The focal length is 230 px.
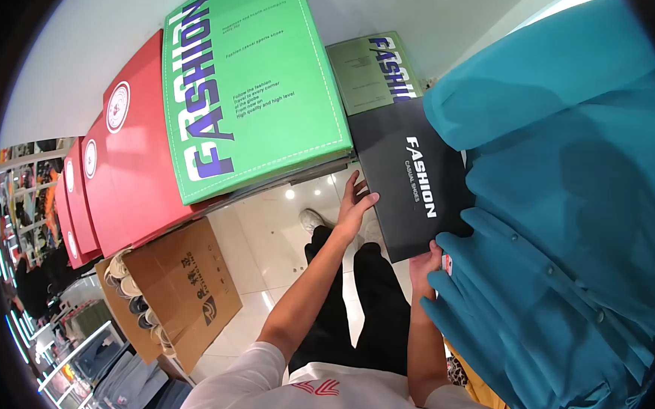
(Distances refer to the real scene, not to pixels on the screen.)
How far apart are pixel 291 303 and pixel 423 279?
303 millimetres

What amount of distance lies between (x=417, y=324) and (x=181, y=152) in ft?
1.717

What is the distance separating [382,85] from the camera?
0.525 m

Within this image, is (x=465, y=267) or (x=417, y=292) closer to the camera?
(x=465, y=267)

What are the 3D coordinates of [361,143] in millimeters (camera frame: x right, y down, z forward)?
(65, -122, 444)

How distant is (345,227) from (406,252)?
0.485 feet

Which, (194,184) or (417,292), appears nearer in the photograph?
(194,184)

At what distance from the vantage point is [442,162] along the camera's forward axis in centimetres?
42.3

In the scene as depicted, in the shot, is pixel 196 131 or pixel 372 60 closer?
pixel 196 131

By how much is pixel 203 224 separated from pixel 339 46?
4.129 feet

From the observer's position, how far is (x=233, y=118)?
21.9 cm

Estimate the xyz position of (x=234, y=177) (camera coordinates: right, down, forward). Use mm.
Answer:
(-98, -29, 228)

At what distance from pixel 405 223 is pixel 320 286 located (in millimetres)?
216

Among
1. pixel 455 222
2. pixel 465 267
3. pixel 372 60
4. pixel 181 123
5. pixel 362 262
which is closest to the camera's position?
pixel 181 123

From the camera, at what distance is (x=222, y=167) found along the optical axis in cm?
22.9

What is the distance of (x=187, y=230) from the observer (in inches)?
44.75

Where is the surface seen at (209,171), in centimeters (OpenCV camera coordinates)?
(-13.2, -3.7, 23.2)

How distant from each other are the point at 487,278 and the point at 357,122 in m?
0.367

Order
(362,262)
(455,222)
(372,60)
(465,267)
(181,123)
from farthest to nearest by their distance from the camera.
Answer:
(362,262) → (372,60) → (455,222) → (465,267) → (181,123)

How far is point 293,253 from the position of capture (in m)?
1.322

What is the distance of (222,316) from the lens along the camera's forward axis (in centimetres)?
117.8

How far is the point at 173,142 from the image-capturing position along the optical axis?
0.233 meters

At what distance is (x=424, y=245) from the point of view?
1.529 feet
